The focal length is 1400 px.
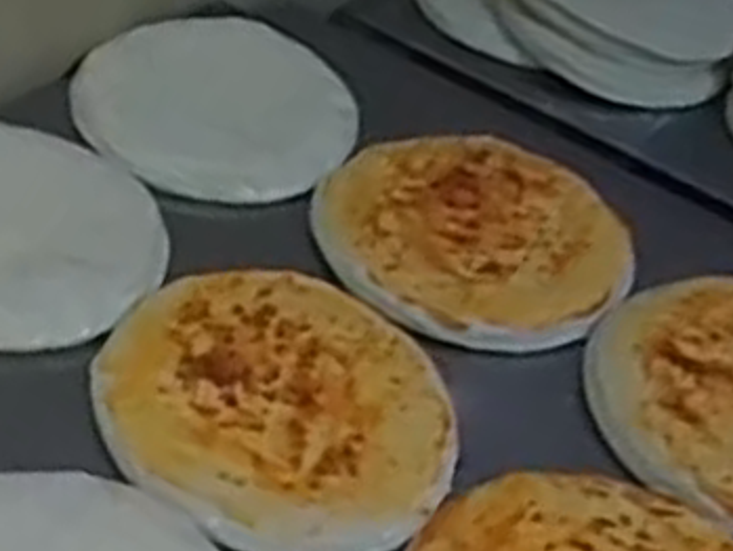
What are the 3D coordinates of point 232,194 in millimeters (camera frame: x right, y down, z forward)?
(-91, -55, 957)

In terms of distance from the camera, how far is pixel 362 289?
0.906m

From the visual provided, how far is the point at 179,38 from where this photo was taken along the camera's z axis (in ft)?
3.394

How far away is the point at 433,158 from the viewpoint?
3.292 feet

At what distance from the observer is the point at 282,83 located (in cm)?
101.8

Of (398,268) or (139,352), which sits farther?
(398,268)

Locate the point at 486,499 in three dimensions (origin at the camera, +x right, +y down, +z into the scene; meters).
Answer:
(0.061, 0.119, 0.783)

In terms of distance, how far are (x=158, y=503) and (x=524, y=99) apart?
641 mm

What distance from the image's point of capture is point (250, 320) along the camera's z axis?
84.5cm

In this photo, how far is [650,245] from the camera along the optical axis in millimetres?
996

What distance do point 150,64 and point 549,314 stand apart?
13.04 inches

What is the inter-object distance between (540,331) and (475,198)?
4.55 inches

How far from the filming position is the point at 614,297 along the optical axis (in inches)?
36.79

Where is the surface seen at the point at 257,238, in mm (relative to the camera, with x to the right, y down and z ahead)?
(-75, -25, 967)

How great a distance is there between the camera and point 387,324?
879 mm

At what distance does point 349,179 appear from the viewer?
964 mm

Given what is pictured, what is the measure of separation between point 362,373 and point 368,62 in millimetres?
415

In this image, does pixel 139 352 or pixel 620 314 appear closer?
pixel 139 352

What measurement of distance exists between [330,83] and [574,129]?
0.920ft

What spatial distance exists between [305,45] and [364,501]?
1.445ft
